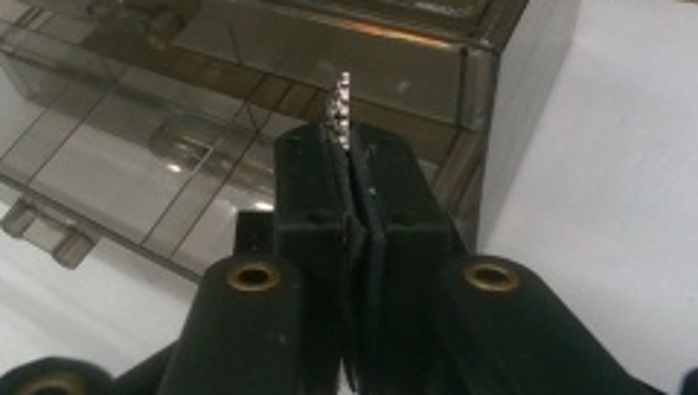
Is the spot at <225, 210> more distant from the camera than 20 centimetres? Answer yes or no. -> yes
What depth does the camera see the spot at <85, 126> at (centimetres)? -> 28.9 centimetres
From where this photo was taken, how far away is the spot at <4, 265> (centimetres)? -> 24.8 centimetres
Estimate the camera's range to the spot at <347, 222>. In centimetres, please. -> 8.1 centimetres
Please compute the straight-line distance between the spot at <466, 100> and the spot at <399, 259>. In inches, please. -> 3.8 inches
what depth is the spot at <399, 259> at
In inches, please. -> 3.1 inches
